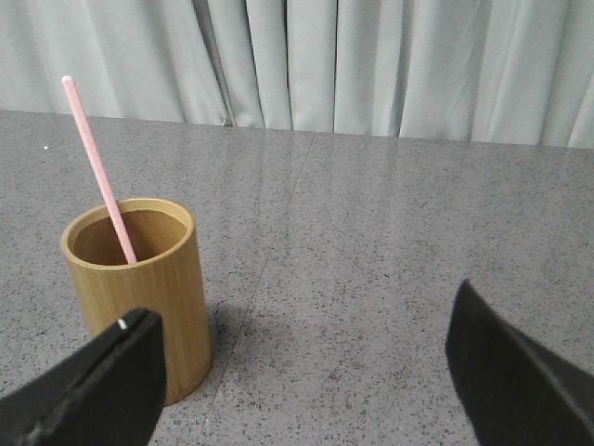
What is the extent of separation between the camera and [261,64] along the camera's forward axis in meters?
0.734

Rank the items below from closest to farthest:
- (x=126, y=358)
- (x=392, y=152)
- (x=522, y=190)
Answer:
1. (x=126, y=358)
2. (x=522, y=190)
3. (x=392, y=152)

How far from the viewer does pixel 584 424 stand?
6.4cm

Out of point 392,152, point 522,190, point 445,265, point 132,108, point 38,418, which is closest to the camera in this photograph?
point 38,418

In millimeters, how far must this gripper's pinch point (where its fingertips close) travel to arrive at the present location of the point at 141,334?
40

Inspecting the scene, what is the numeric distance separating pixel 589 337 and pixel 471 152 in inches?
14.61

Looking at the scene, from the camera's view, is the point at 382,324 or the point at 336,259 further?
the point at 336,259

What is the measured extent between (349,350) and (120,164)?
1.502 feet

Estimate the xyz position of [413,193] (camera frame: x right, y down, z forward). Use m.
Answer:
(0.156, -0.024, 0.596)

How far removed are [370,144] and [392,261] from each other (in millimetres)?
301

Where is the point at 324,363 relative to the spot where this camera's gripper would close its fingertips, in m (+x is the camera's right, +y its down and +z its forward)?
(0.021, 0.088, 0.248)

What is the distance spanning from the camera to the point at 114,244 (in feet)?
1.090

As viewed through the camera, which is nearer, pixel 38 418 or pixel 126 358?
pixel 38 418

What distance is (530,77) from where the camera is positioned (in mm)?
673

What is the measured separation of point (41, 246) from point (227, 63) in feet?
1.314

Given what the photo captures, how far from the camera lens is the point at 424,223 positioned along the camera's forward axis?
53.6 centimetres

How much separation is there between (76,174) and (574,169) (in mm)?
701

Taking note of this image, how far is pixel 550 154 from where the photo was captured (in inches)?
27.32

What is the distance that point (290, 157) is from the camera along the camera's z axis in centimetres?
69.0

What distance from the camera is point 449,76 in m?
0.701

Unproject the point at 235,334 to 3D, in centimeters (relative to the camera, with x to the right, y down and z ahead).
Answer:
(-5.0, 10.4, 39.0)

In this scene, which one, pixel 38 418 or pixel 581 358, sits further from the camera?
pixel 581 358

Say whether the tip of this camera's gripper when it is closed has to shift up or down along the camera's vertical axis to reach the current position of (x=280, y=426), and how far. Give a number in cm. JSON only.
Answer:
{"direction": "down", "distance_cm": 11.6}

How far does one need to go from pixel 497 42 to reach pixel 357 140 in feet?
0.798

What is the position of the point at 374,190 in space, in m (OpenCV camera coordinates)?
(0.106, -0.028, 0.604)

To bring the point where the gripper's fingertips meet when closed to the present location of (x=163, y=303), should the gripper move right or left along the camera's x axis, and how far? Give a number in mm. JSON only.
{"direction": "left", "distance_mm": 84}

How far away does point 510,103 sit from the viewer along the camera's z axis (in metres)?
0.698
